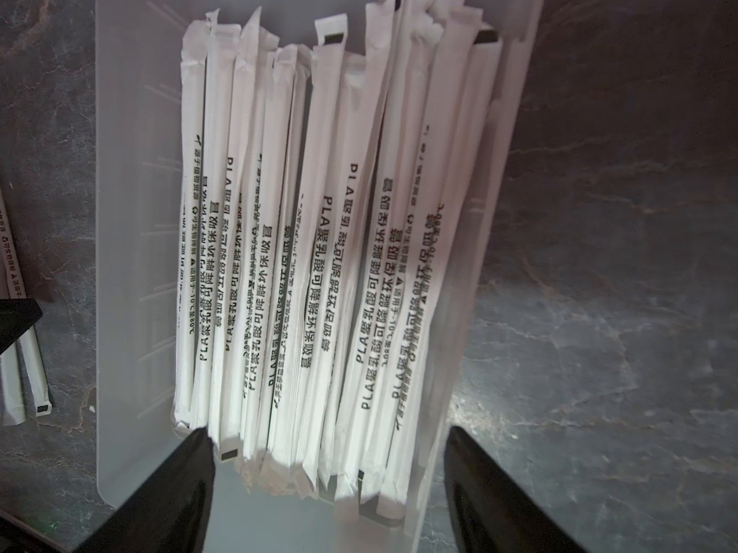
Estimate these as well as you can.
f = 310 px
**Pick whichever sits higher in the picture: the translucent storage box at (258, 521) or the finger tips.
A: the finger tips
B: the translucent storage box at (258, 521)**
A

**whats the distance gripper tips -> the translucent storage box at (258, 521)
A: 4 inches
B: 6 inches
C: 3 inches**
B

